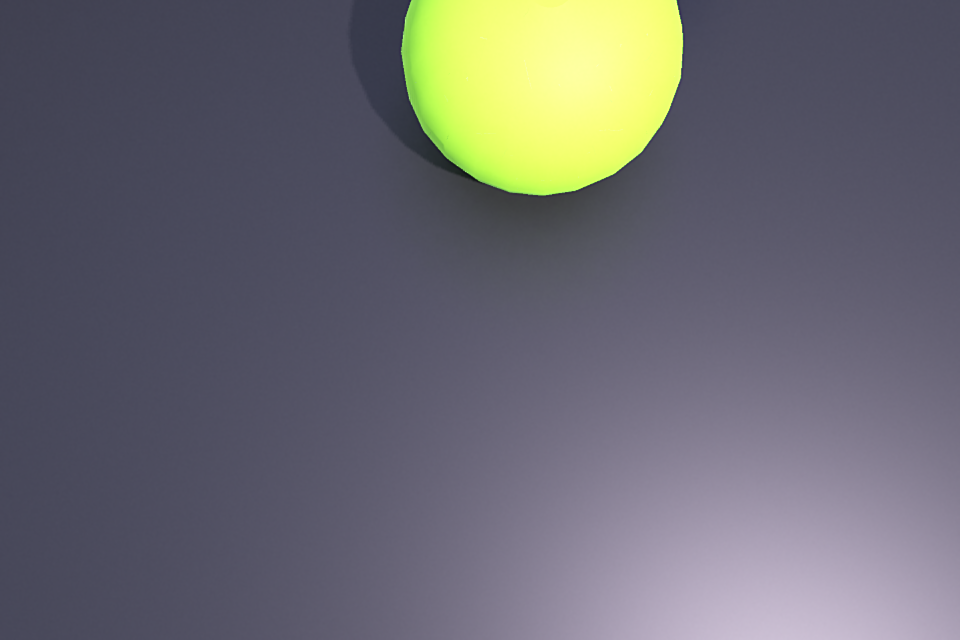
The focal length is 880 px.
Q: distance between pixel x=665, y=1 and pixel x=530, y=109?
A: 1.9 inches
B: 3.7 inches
A: 1.9 inches
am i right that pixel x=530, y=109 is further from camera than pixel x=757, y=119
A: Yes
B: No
B: No
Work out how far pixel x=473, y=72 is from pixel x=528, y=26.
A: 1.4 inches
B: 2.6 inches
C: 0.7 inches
C: 0.7 inches
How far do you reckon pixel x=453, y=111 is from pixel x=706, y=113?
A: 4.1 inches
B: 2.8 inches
A: 4.1 inches
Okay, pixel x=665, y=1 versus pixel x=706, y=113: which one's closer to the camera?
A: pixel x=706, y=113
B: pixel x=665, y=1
B: pixel x=665, y=1
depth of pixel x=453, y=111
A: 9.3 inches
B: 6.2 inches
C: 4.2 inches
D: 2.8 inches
A: 9.3 inches
